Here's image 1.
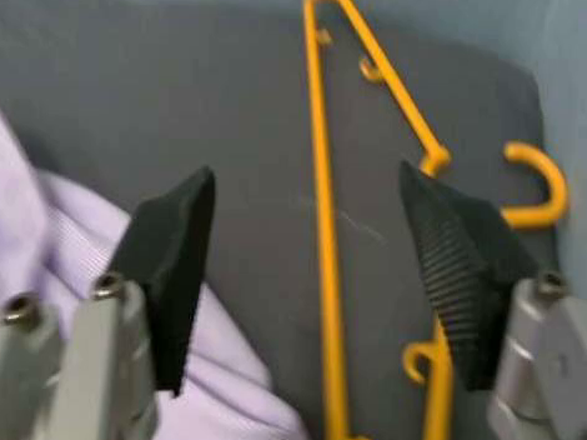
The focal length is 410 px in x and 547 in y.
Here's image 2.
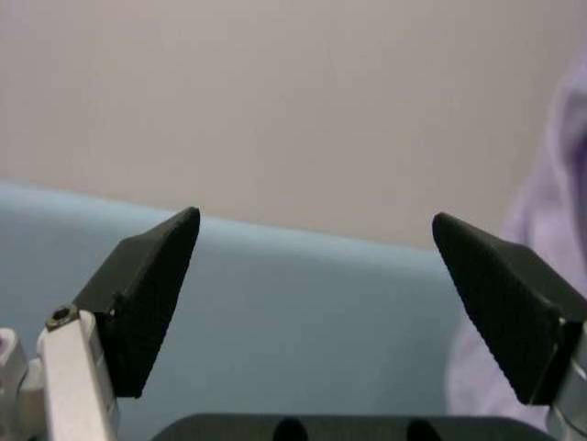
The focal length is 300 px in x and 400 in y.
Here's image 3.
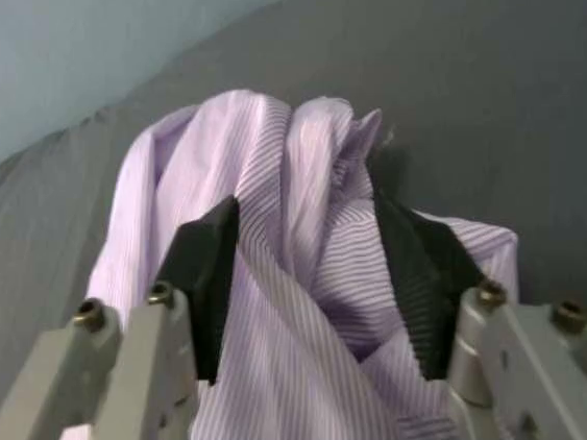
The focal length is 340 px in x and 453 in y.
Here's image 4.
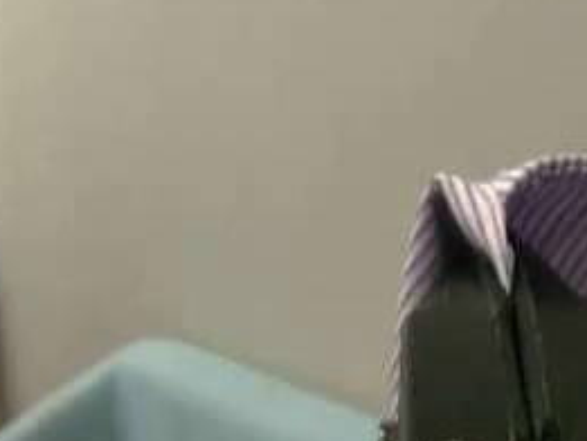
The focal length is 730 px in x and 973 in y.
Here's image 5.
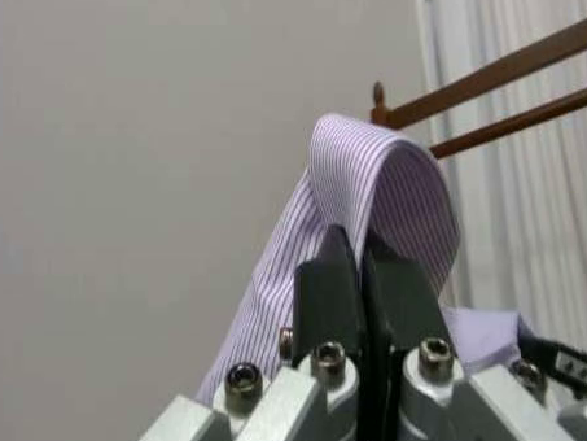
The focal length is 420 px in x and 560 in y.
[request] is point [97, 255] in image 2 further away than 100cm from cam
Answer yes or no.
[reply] no
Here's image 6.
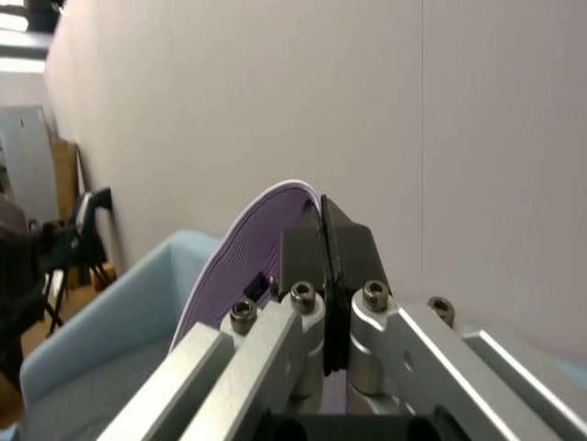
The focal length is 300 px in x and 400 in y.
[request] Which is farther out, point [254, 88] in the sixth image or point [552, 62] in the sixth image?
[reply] point [254, 88] in the sixth image
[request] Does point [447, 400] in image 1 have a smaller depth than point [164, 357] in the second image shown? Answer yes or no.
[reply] yes
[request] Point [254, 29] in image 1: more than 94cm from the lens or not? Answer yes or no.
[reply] no
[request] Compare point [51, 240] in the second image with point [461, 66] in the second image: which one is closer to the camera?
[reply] point [51, 240] in the second image
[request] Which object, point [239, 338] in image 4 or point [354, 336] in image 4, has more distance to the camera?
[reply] point [239, 338] in image 4
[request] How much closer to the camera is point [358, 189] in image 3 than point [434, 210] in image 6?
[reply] 42.7cm
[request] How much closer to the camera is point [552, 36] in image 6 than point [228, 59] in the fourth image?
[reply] 79.7cm
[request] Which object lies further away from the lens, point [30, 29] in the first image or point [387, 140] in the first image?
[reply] point [30, 29] in the first image
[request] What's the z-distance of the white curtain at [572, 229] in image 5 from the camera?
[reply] approx. 119.3cm
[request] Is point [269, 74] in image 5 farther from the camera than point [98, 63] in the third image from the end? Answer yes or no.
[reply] no
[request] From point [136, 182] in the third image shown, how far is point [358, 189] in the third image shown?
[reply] approx. 12.9cm
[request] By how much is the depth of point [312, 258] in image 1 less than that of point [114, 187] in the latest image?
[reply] 205.3cm
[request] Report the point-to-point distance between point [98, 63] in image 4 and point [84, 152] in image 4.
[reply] approx. 18.9cm
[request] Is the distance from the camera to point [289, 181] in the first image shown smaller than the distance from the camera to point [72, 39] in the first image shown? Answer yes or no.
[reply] yes
